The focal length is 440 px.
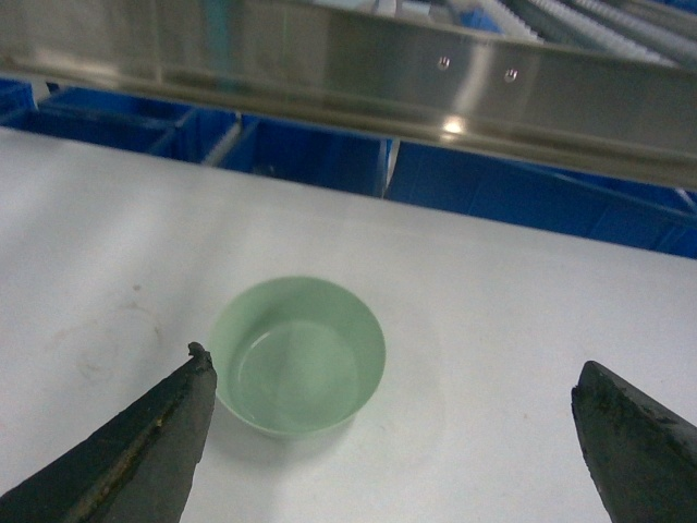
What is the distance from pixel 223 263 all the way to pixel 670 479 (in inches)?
14.55

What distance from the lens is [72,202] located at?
0.426 m

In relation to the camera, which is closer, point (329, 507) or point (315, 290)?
point (329, 507)

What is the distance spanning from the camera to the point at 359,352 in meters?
0.337

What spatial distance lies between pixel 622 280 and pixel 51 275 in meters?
0.539

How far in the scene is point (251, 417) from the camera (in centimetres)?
30.2

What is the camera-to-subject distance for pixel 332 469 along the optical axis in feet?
0.952

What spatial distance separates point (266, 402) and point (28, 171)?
0.363 m

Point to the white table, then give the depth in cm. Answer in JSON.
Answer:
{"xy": [98, 218], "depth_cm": 41.6}

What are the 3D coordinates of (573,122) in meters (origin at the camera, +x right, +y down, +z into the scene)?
(0.193, -0.135, 0.395)

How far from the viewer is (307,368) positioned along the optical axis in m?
0.335

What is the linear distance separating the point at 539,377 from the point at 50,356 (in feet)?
1.230

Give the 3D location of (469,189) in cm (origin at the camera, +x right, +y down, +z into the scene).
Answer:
(17.5, -13.1, 69.4)

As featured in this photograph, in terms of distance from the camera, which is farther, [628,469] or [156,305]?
[156,305]

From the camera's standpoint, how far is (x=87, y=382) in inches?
12.12

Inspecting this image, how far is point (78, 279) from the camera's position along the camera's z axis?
36.6cm

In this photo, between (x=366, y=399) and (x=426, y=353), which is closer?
(x=366, y=399)

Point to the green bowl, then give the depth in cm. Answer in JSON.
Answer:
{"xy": [298, 354], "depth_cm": 34.2}

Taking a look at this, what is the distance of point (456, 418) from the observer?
32.4 centimetres
